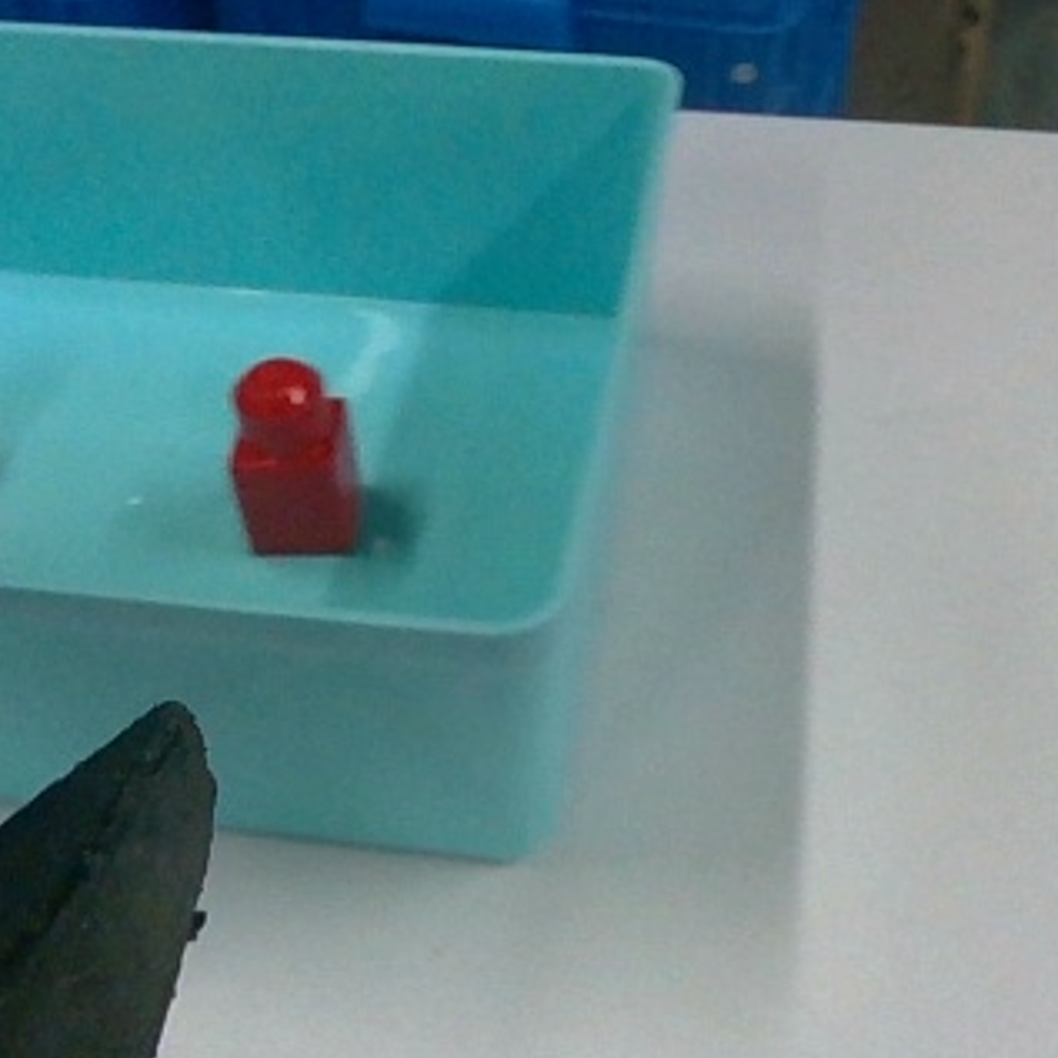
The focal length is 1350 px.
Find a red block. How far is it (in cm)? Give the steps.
Position in the image: (292, 468)
Endpoints: (231, 455), (355, 455)
Size in the image = 355 − 231 = 124 px
Actual size ≈ 3.4 cm
Depth = focal length × actual size ÷ size in the image = 1350 × 3.4 ÷ 124 = 37.0 cm
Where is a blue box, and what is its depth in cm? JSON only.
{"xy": [31, 245], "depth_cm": 49.3}
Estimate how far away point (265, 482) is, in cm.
37.5
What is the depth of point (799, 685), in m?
0.371
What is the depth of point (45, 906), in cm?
7.6
